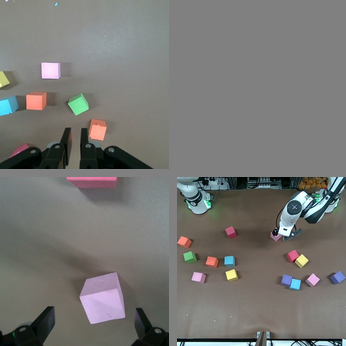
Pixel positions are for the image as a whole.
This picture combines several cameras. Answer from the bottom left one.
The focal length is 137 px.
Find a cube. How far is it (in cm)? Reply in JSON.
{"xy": [103, 298], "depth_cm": 21.4}
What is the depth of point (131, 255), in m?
0.251
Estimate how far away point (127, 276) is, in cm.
26.6
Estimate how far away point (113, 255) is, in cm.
25.3
